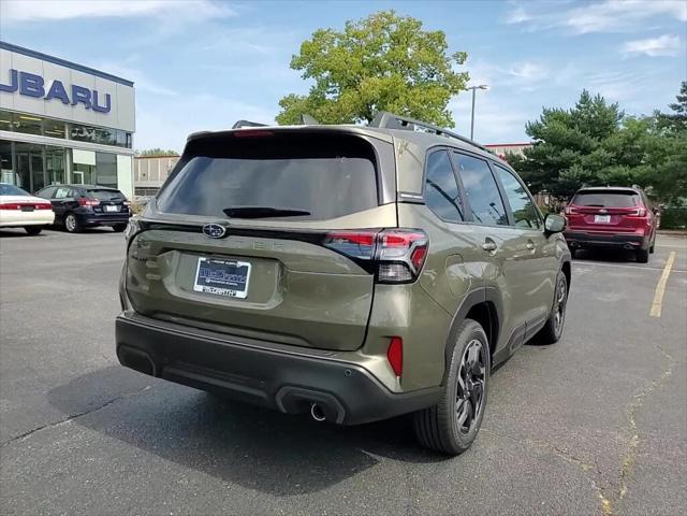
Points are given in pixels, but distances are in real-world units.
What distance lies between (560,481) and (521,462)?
0.24 m

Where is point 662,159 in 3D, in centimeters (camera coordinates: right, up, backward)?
(1624, 500, -2942)

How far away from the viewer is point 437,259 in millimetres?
2814

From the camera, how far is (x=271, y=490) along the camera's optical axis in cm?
280

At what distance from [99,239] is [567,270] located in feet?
42.4

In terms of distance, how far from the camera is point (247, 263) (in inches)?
111

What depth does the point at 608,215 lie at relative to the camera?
12.3 m

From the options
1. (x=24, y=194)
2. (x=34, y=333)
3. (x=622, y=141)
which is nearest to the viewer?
(x=34, y=333)

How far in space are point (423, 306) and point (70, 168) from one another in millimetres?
26907

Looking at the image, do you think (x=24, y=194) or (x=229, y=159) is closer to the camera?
(x=229, y=159)

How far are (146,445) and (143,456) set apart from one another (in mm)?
127

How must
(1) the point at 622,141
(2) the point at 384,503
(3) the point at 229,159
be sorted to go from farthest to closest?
(1) the point at 622,141 > (3) the point at 229,159 > (2) the point at 384,503

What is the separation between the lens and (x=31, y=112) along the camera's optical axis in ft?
77.8

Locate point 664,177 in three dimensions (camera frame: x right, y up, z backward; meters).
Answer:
(15.36, 3.82, -27.64)

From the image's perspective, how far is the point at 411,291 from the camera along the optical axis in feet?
8.63

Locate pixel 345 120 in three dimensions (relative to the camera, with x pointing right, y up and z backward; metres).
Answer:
(0.11, 9.00, -38.03)

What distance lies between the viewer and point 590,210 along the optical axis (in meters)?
12.4

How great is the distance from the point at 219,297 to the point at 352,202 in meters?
0.82

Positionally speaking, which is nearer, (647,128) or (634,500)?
(634,500)

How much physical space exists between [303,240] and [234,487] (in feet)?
4.12

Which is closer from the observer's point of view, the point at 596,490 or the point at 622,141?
the point at 596,490

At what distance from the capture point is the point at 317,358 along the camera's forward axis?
257cm

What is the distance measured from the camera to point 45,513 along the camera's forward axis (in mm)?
2596
